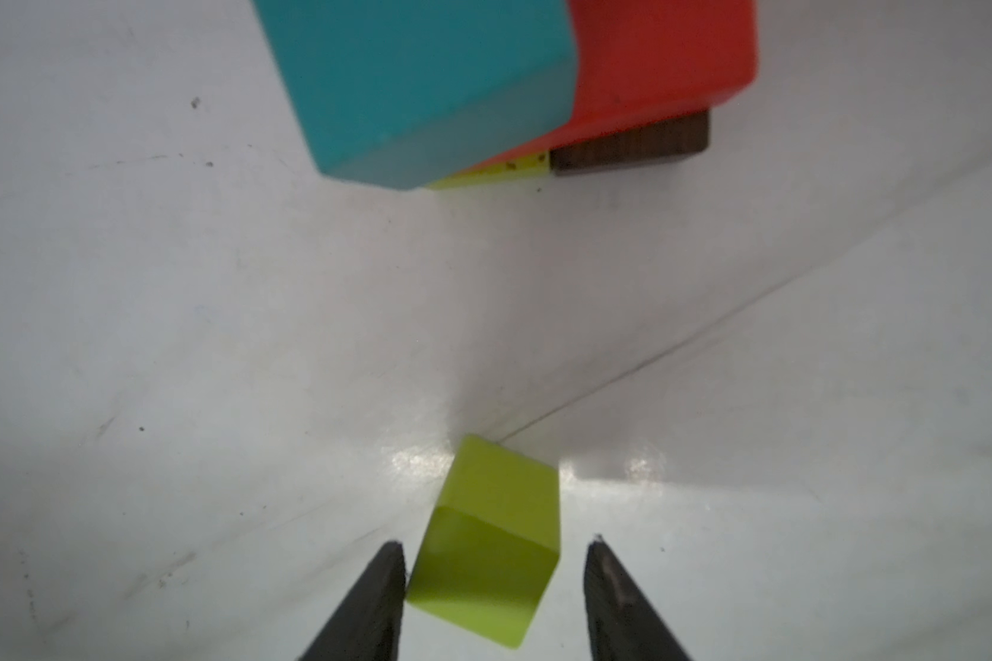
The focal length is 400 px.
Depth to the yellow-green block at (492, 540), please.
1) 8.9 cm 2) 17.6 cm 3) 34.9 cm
1

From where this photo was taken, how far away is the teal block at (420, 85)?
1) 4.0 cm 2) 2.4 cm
1

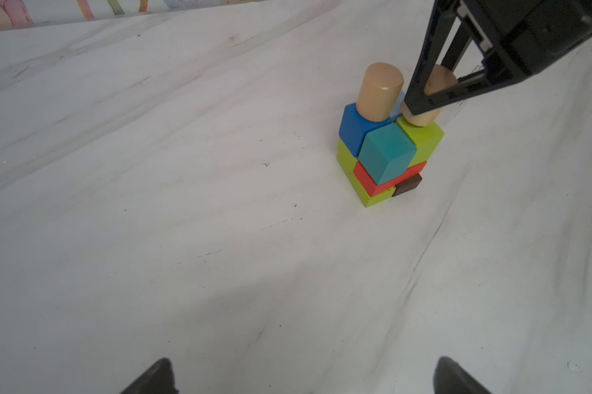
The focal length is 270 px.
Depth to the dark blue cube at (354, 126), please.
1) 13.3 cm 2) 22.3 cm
2

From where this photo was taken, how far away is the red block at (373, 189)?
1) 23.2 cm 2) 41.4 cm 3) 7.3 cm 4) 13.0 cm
1

